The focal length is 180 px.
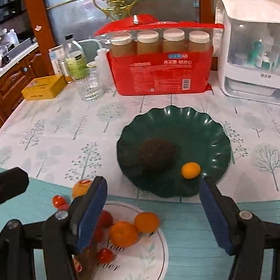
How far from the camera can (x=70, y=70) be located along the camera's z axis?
23.94 inches

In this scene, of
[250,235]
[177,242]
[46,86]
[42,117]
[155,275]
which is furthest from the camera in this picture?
[46,86]

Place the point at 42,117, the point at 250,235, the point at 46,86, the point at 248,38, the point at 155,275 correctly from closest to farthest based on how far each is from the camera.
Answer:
the point at 250,235 < the point at 155,275 < the point at 248,38 < the point at 42,117 < the point at 46,86

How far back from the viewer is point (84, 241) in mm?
74

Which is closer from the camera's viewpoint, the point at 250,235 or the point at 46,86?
the point at 250,235

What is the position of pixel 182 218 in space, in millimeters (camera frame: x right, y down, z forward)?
(74, 140, 291)

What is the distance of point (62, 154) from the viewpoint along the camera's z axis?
424mm

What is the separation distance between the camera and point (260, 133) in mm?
382

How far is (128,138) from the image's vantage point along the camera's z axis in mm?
408

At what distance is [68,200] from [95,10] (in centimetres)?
64.6

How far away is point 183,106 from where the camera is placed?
0.48 metres

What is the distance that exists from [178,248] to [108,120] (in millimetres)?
363

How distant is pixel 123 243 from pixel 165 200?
0.373ft

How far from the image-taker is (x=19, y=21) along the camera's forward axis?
4.801 ft

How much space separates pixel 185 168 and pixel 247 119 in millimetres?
253

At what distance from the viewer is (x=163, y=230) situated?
11.06 inches

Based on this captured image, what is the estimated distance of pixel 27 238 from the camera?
0.07m

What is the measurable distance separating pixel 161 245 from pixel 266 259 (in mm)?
196

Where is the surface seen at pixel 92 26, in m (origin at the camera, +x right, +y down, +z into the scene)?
(-0.196, -0.445, 0.587)

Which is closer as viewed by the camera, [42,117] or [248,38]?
[248,38]

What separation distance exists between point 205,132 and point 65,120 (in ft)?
1.31

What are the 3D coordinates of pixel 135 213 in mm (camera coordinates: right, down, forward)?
(-10, 135, 309)

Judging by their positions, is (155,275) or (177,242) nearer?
(155,275)
